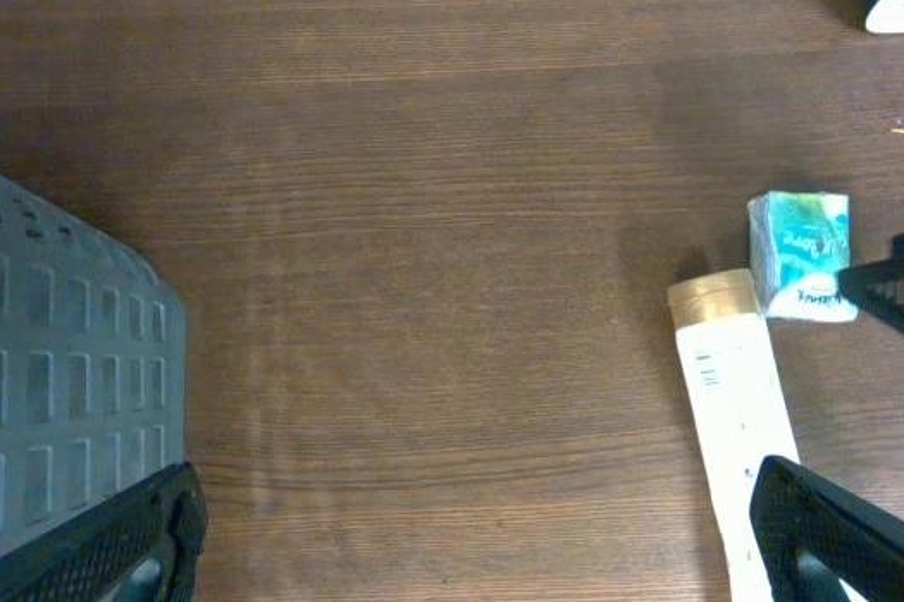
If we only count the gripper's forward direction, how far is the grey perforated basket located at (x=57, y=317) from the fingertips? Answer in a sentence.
The approach-axis offset between the TCP and the grey perforated basket located at (x=57, y=317) is 123 mm.
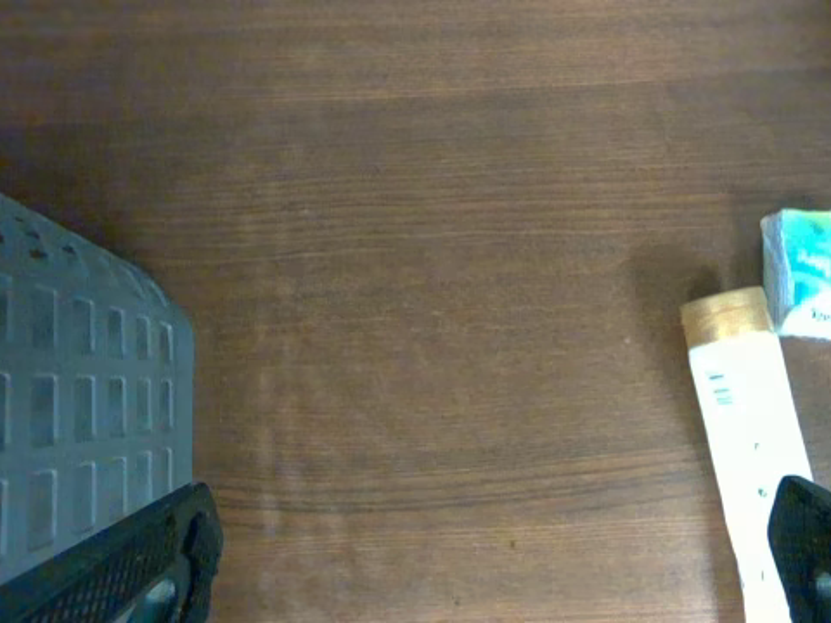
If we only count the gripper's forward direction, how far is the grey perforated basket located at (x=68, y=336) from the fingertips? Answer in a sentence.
The approach-axis offset between the TCP and the grey perforated basket located at (x=68, y=336) is 124 mm.
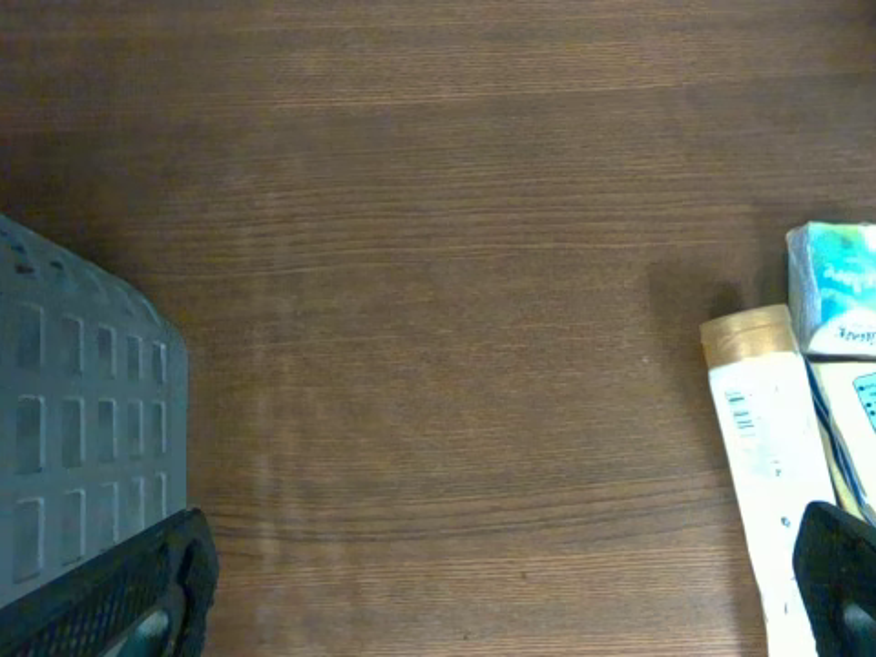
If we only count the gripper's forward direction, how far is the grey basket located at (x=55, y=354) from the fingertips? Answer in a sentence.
The approach-axis offset between the TCP and the grey basket located at (x=55, y=354) is 130 mm.
